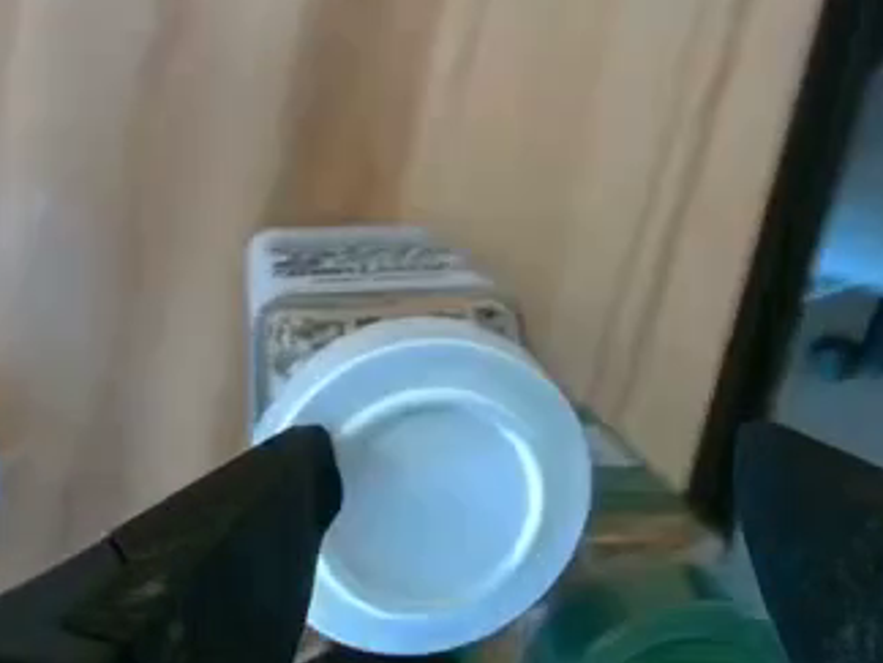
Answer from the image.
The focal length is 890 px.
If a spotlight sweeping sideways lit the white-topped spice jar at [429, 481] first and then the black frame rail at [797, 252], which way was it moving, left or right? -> Right
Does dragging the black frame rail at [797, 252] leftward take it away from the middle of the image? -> No
